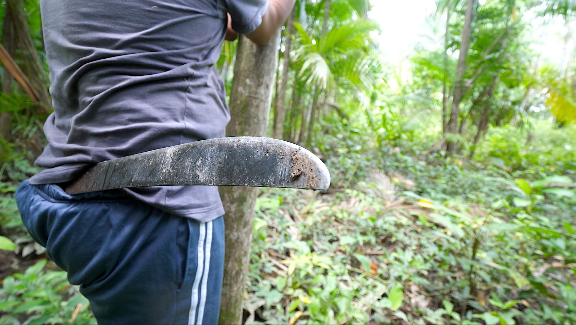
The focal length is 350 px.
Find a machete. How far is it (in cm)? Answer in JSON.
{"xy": [211, 166], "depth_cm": 52.4}
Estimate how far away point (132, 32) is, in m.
0.64
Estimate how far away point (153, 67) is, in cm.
63.9
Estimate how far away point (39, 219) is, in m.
0.64
